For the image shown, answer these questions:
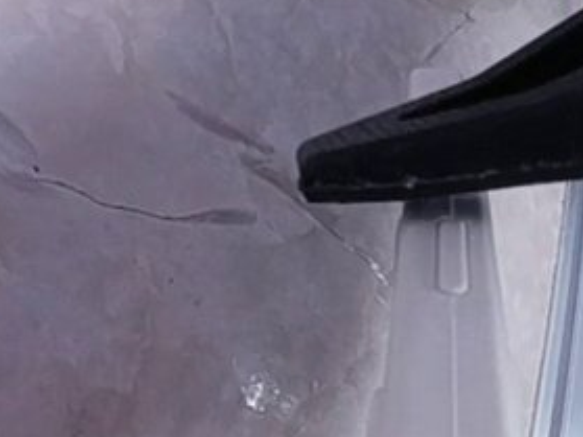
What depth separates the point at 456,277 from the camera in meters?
0.08

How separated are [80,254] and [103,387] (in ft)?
0.11

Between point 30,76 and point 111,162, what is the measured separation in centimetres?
3.3

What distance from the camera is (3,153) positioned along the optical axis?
182 millimetres

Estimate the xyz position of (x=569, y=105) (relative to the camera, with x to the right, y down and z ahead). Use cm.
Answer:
(3.3, -1.3, 8.3)

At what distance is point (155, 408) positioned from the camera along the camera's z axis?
183 millimetres

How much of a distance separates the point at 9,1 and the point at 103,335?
97mm

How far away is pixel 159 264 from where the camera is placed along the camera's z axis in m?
0.20

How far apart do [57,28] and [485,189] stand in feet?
0.52

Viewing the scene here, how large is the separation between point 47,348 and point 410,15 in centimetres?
23.9

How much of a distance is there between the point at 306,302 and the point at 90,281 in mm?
71

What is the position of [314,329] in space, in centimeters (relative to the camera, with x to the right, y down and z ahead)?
(0.7, 3.4, 22.8)

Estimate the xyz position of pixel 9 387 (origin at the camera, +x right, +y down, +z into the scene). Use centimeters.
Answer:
(-6.6, 4.0, 16.2)

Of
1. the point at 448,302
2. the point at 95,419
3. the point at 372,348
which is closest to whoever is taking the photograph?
the point at 448,302

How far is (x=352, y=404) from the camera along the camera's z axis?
0.23 m

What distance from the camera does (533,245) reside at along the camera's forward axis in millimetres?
329

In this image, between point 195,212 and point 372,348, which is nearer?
point 195,212

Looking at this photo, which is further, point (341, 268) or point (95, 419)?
point (341, 268)

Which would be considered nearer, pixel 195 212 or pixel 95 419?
pixel 95 419

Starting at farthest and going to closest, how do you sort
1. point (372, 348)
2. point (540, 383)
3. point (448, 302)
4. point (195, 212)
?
point (540, 383)
point (372, 348)
point (195, 212)
point (448, 302)

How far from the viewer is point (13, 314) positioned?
0.17 meters

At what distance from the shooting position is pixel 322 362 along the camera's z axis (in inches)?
8.82

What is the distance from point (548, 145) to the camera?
8.5 cm
